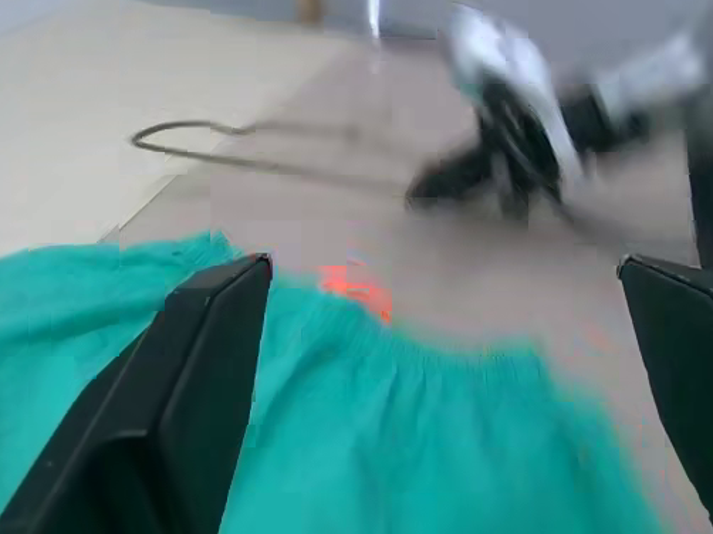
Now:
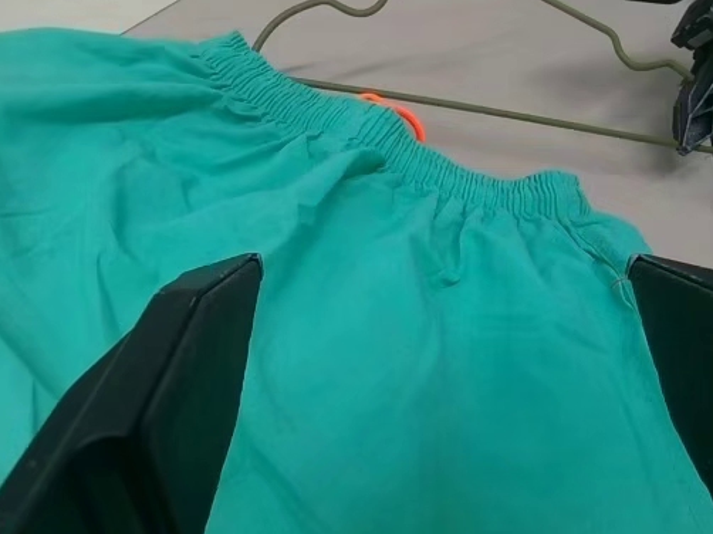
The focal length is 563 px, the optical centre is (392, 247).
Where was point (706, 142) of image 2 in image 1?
hidden
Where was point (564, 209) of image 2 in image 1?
[527, 376]
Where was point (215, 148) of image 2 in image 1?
hidden
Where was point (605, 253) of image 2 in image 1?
[566, 422]
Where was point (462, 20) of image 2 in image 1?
hidden
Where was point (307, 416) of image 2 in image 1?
out of view
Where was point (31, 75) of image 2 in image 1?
[27, 296]
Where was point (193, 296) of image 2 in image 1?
on the gripper
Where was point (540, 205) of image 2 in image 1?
[503, 373]
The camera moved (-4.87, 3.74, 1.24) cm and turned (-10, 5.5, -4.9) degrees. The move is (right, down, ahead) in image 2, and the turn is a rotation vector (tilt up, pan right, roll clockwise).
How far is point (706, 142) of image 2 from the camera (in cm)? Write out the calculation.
Same point in image 1: hidden, so can't triangulate
Depth ≈ 32.8 cm
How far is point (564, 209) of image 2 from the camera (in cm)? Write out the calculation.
Same point in image 1: (527, 376)
Lens distortion: small
With the camera's turn undone = (527, 376) rotated by (10, -5.5, 4.9) degrees = (461, 283)
Shift in x = 461 − 564 = -103 px
Pixels from centre = 461 − 392 = 69 px
Depth = (focal length × move right − pixels from centre × move ahead) ÷ shift = (563 × (-4.87) − 69 × 1.24) ÷ (-103) = (-2741.81 − 85.56) ÷ (-103) = -2827.37 ÷ (-103) = 27.5 cm
